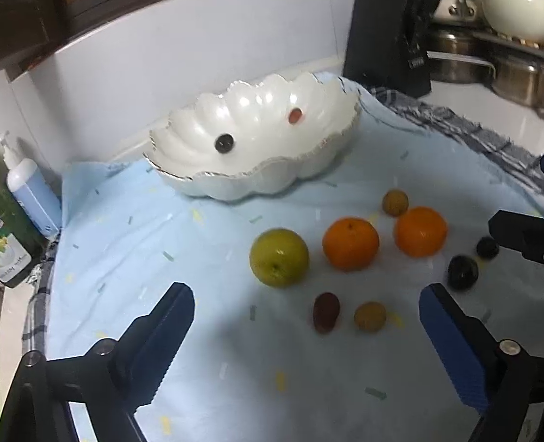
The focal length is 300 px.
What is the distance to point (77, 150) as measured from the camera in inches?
15.66

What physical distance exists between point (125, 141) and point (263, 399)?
42.7 centimetres

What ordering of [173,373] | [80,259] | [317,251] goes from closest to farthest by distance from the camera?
[173,373] < [317,251] < [80,259]

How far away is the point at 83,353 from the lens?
22.5cm

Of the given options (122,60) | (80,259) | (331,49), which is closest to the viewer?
(80,259)

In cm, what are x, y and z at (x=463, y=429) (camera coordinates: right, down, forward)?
(11.2, 13.3, 12.1)

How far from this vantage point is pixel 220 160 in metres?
0.398

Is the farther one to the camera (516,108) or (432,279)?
(516,108)

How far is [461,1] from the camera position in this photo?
0.356 metres

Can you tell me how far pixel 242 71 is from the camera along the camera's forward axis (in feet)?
1.544

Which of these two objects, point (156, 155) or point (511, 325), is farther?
point (156, 155)

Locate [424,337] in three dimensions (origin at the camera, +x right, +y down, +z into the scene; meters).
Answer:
(0.105, 0.085, 0.179)

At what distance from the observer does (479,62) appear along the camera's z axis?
0.395 m

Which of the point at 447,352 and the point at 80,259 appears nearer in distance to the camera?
the point at 447,352

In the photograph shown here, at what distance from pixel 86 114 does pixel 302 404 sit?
46.6cm

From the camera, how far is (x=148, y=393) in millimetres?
73

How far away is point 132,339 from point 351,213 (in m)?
0.241

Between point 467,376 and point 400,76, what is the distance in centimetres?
47.8

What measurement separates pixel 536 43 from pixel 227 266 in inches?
22.80

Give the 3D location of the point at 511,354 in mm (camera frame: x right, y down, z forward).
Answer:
(64, 39, 56)

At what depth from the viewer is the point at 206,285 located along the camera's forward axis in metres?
0.260

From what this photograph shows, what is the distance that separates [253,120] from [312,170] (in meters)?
0.201

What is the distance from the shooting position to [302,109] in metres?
0.434
